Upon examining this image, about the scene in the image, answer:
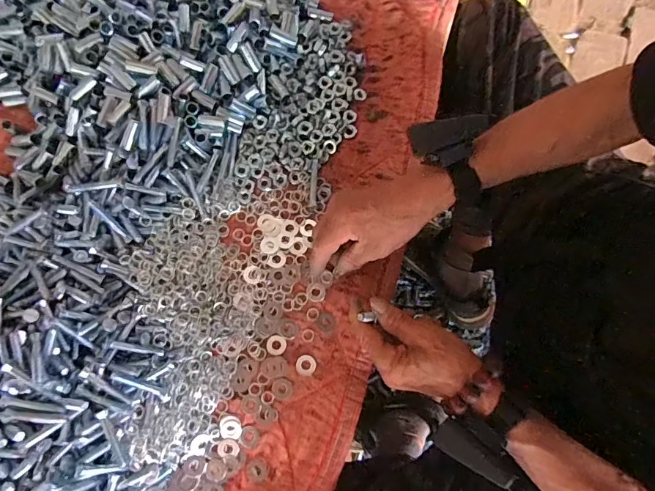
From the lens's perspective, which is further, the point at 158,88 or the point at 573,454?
the point at 158,88

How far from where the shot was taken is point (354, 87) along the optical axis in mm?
527

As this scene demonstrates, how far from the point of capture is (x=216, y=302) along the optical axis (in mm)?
473

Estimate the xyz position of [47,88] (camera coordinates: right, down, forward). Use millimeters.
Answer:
(-318, -178, 496)

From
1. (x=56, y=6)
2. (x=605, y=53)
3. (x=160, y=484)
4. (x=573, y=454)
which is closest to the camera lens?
(x=573, y=454)

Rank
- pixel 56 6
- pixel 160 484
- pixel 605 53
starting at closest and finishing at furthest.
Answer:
pixel 160 484
pixel 56 6
pixel 605 53

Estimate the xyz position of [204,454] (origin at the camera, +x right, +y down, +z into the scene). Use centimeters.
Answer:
(-12.6, 21.3, 44.5)

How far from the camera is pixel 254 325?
47.2 centimetres

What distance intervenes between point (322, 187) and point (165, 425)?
0.982ft

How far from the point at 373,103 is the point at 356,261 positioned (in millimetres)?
203

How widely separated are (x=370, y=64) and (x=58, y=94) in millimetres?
361

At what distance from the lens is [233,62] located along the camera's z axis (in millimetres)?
496

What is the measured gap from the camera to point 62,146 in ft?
1.59

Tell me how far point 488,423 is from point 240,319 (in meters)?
0.26

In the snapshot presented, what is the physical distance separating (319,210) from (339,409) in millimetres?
216

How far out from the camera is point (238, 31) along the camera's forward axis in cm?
49.6

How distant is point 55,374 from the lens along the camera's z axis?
408 millimetres

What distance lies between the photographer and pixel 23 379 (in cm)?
39.8

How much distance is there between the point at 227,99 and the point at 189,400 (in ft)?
1.09

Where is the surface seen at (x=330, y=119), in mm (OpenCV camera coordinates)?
(4, -148, 515)

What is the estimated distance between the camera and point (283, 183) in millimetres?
506

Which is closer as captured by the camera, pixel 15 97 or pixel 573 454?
pixel 573 454

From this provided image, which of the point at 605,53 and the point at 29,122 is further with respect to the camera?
the point at 605,53
